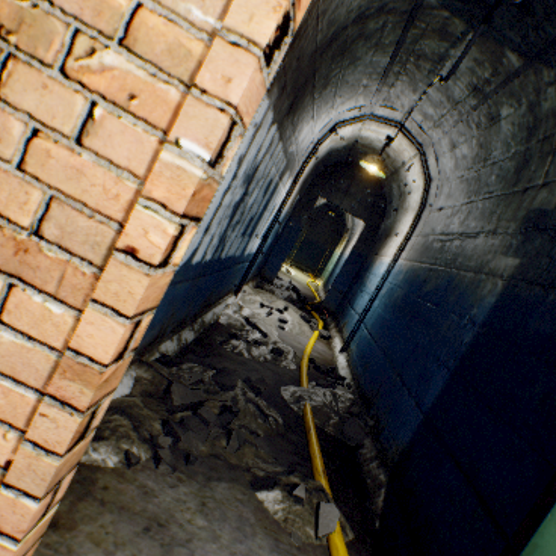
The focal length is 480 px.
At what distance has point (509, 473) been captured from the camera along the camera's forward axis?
1.78 metres

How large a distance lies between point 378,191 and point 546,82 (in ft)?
21.9

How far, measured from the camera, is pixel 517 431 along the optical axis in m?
1.89

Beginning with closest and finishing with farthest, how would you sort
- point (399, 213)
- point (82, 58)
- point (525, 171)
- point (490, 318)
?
point (82, 58) < point (490, 318) < point (525, 171) < point (399, 213)

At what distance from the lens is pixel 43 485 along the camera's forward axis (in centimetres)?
104

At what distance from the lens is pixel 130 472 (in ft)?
6.64

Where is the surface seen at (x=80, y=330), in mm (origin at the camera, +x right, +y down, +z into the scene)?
(-385, 111, 1007)

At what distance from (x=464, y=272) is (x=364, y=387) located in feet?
5.22

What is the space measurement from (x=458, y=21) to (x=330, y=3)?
4.25 ft

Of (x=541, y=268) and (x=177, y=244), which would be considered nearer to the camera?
(x=177, y=244)

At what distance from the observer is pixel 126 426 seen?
7.14 feet

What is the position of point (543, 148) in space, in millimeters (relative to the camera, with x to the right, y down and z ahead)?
(1804, -860, 3220)

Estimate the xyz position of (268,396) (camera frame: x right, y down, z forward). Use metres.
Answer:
(-0.06, 0.95, 3.74)

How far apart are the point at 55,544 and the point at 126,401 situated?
3.05ft

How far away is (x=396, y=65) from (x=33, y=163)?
4296mm

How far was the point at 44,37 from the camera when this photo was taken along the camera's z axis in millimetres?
1005

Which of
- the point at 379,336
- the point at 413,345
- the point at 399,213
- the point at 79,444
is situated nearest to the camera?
the point at 79,444

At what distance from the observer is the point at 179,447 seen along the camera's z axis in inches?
94.0

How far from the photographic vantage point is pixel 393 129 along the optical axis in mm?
6687

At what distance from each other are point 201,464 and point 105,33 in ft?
6.26

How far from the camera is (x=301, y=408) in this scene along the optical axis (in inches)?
148

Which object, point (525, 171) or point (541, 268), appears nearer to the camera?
point (541, 268)

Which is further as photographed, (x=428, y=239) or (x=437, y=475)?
(x=428, y=239)
